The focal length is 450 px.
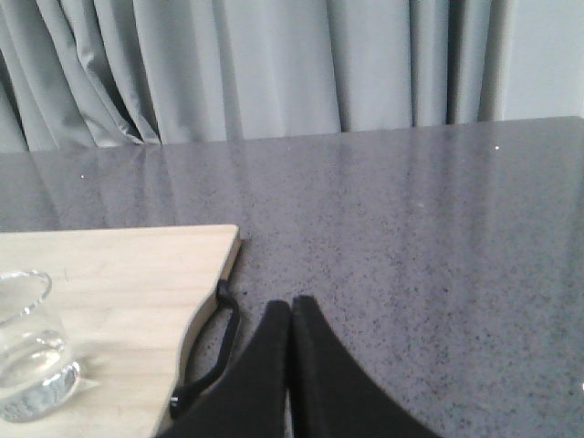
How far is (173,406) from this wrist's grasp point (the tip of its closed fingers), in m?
0.148

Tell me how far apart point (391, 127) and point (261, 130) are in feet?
0.684

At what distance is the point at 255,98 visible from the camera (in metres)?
0.714

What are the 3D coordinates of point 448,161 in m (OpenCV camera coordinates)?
(0.188, -0.058, 0.549)

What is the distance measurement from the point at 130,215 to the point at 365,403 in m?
0.460

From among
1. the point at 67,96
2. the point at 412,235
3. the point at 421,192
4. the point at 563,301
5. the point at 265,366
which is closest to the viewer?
the point at 265,366

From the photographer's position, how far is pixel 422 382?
250 mm

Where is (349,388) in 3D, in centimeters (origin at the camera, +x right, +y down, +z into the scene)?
(0.9, 3.0, 7.5)

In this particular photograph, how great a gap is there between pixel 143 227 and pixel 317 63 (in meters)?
0.364

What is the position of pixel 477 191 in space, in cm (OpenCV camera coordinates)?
(19.0, -1.9, 46.7)

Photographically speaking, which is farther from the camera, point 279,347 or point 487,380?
point 487,380

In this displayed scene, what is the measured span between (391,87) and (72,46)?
0.473 metres

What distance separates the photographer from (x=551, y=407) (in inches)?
9.00

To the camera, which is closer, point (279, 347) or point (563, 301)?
point (279, 347)

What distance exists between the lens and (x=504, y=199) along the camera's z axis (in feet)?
1.458

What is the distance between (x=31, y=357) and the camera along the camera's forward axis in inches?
9.62

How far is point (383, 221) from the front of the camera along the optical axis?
0.425 meters

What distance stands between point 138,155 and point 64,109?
0.506 ft

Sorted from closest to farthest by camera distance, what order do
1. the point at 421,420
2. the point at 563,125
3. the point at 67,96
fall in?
the point at 421,420, the point at 563,125, the point at 67,96

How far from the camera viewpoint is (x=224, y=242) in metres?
0.376

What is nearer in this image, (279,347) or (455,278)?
(279,347)

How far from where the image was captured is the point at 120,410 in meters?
0.228

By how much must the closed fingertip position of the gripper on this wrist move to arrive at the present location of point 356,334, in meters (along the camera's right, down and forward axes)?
(0.039, 0.049, 0.171)

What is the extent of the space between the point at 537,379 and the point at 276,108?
54.8 cm

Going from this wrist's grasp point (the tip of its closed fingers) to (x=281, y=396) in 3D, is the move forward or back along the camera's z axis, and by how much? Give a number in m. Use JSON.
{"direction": "back", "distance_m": 0.045}

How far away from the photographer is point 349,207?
0.459 meters

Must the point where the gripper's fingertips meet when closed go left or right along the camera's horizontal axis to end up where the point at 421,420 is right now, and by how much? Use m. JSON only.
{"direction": "right", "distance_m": 0.063}
